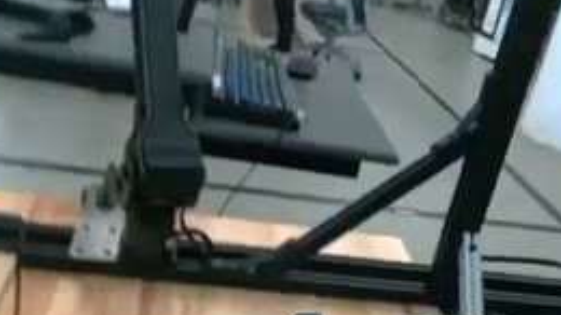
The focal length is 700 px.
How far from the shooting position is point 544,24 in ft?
2.32

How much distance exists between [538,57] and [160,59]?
38.6 centimetres

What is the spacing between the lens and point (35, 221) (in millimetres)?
754

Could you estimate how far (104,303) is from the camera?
74.2 cm

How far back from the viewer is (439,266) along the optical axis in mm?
839

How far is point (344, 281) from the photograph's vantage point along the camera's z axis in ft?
2.73

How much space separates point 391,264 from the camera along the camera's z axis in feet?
2.85

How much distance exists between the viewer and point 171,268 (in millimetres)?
797

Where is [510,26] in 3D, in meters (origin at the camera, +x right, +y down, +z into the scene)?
(0.237, -0.133, 0.720)

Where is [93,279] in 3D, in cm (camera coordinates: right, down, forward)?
(-20.7, 13.7, 78.0)

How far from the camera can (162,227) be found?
786 mm

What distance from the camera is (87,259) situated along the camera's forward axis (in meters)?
0.76

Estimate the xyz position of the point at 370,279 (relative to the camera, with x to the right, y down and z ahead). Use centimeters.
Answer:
(11.1, 15.2, 85.4)

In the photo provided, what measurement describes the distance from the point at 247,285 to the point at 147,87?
10.14 inches
